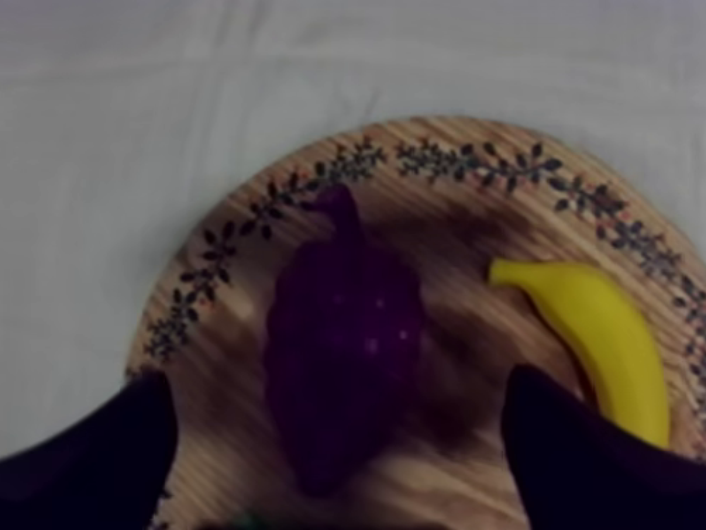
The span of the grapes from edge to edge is 6.2 cm.
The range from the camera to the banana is 21.2 cm.
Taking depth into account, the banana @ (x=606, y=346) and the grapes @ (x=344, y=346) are 11.0 cm apart.
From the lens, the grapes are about 20.5 cm away.
